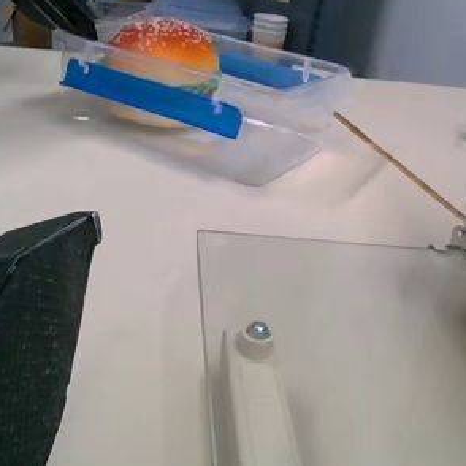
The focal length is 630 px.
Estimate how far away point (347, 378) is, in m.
0.26
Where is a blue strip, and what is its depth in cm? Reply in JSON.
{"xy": [102, 81], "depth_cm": 41.9}
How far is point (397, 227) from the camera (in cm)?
41.0
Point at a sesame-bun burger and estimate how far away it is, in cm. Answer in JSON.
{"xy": [176, 48], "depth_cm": 44.5}
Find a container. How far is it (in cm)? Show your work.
Location: (263, 121)
Opposite edges: (63, 69), (323, 132)
Apparent size = sqrt((323 - 63)^2 + (132 - 69)^2) = 268 px
True size: about 20.0 cm
Depth = focal length * true size / apparent size = 630 * 20.0 / 268 = 47.0 cm
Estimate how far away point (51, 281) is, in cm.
8.2
